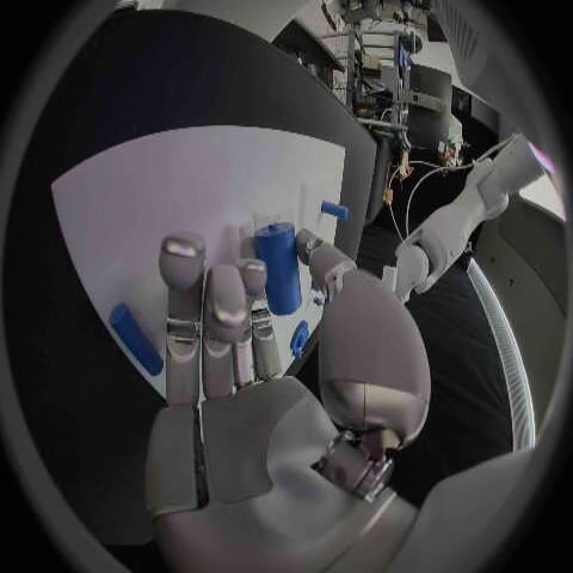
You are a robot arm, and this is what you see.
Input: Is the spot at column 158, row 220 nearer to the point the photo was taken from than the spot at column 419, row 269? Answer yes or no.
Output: yes
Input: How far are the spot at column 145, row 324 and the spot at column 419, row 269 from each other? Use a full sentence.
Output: The 3D distance between the spot at column 145, row 324 and the spot at column 419, row 269 comes to 436 millimeters.
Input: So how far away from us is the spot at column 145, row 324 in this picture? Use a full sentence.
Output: Looking through the camera, the spot at column 145, row 324 is about 94 millimeters away.
